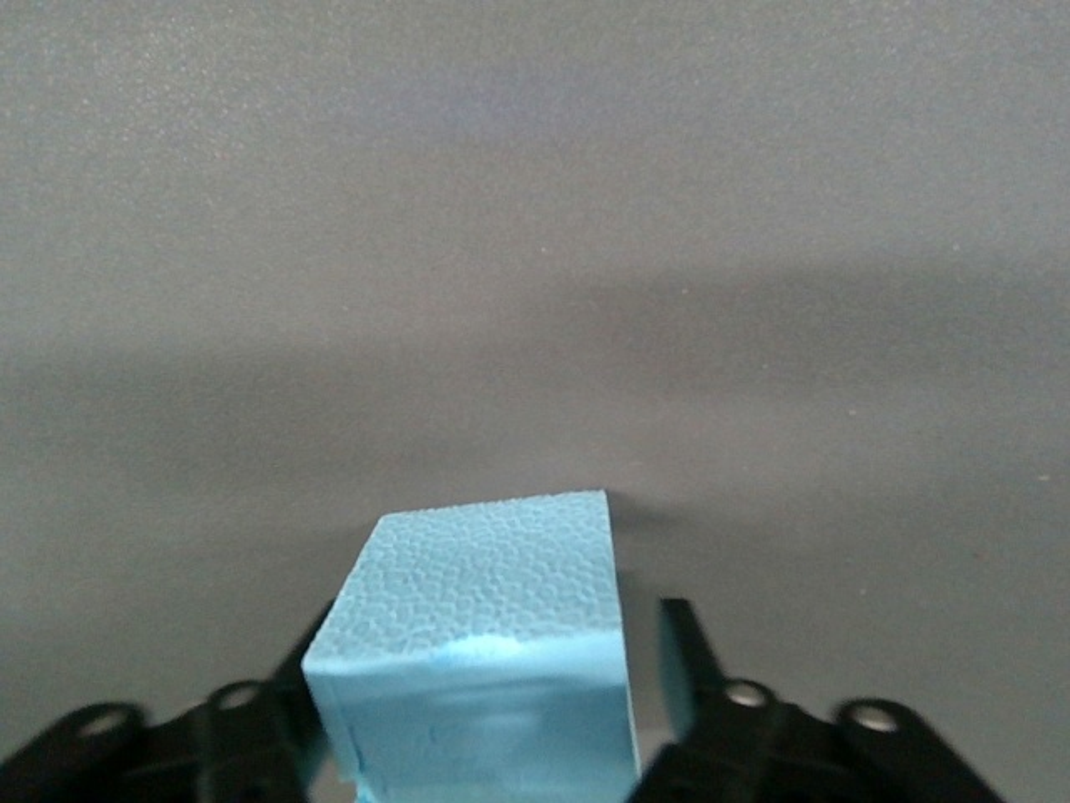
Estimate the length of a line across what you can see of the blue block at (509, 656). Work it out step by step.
Physical size ≈ 5.6 cm
Edge pixels: (308, 679), (622, 644)
Size in the image = √((622 − 308)² + (679 − 644)²) = 316 px
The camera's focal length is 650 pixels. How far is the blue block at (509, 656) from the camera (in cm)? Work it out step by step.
Distance from the camera = focal length × physical size / size in the image = 650 × 5.6 / 316 = 11.5 cm
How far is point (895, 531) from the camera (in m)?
0.17
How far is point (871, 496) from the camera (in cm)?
16.8
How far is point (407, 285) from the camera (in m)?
0.15
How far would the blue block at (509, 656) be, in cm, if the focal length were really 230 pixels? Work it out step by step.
Distance from the camera = focal length × physical size / size in the image = 230 × 5.6 / 316 = 4.1 cm
